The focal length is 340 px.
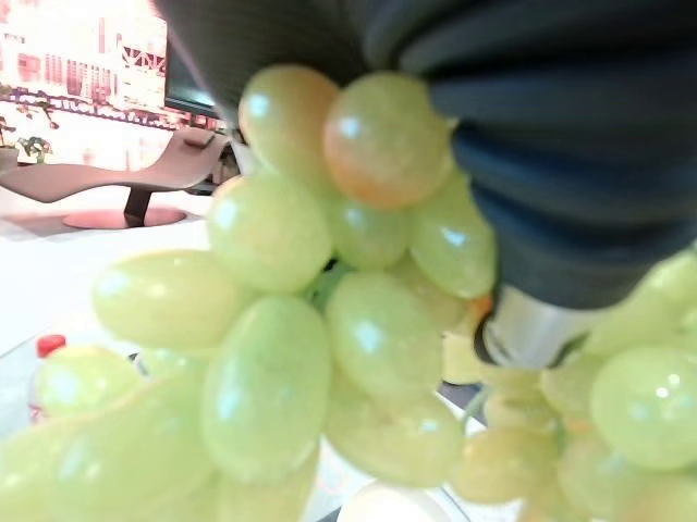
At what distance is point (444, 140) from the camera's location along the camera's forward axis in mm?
63

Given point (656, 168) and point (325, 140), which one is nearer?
point (656, 168)

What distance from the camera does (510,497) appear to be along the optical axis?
0.349 ft

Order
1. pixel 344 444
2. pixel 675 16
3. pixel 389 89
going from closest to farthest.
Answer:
pixel 675 16 < pixel 389 89 < pixel 344 444

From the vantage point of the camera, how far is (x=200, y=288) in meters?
0.07

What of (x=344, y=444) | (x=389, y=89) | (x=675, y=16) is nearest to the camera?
(x=675, y=16)

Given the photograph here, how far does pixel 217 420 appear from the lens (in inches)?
2.50

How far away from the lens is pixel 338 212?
2.96 inches

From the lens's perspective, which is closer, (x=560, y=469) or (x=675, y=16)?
(x=675, y=16)

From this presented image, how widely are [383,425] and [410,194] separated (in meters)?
0.05

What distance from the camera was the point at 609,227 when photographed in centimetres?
5.1

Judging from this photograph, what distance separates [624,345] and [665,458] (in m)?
0.03

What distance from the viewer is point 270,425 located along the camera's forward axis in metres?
0.06

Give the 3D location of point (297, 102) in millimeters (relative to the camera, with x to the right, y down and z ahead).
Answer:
(-12, -36, 68)

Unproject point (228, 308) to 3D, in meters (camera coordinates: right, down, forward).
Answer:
(-0.028, 0.005, 0.072)

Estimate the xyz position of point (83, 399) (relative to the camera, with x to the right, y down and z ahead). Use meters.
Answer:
(-0.050, 0.021, 0.061)

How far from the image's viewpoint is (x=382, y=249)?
7.7 cm

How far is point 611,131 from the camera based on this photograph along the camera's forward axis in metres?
0.04

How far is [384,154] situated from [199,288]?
0.150 ft

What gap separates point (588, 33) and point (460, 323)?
62mm

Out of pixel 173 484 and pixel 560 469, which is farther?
pixel 560 469

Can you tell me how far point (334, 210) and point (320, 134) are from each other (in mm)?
16

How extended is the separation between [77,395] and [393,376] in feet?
0.19
